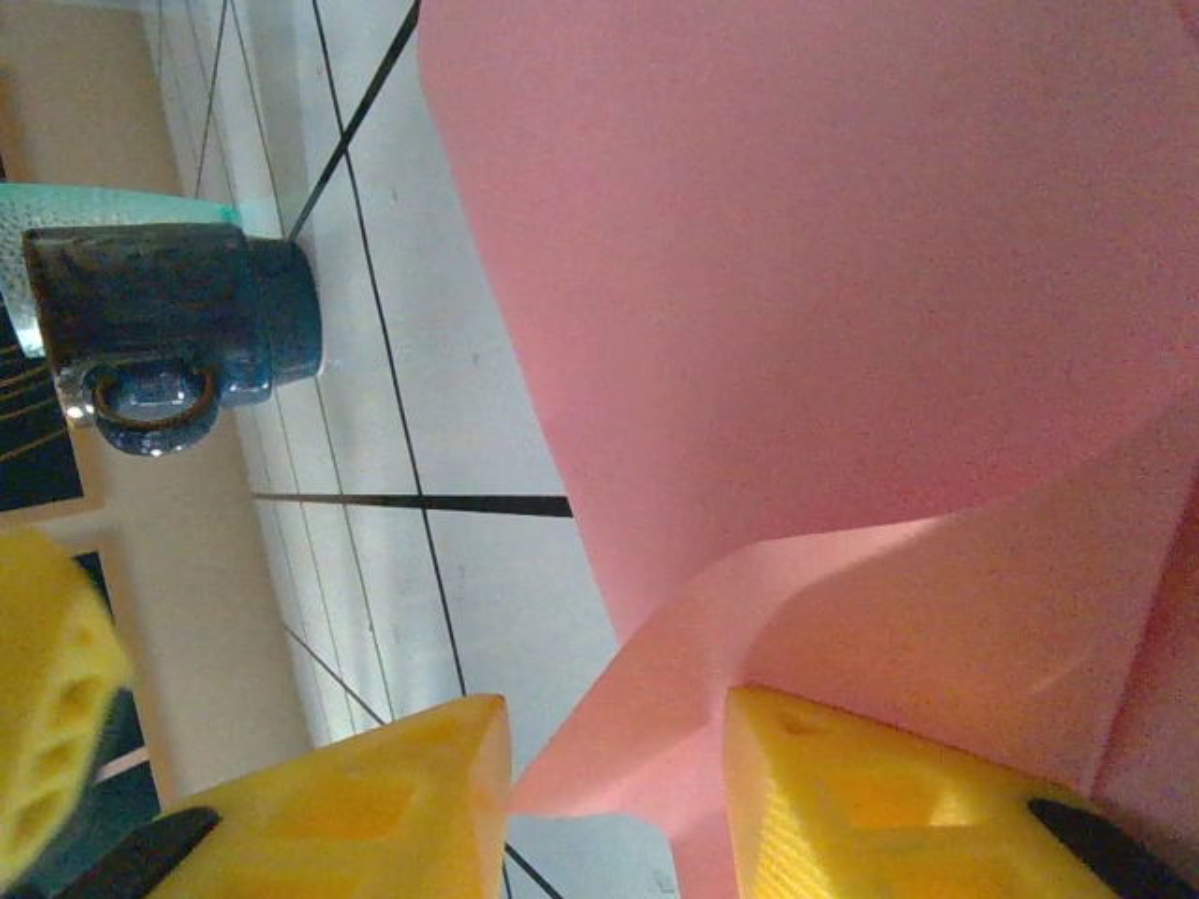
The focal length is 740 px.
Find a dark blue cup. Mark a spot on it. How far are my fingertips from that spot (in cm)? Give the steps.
Where the fingertips would meet: pixel (615, 730), depth ≈ 9.3 cm
Dark blue cup: pixel (173, 323), depth ≈ 23.2 cm
Ahead = object depth - fingertip depth = 23.2 - 9.3 = 13.9 cm
Right of the fingertips ≈ -13.6 cm
Down from the fingertips ≈ -7.7 cm
Straight-line distance = √(ahead² + right² + down²) = √(13.9² + (-13.6)² + (-7.7)²) = 20.9 cm
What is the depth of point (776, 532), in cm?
9.0
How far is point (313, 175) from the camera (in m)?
0.23
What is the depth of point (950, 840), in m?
0.06
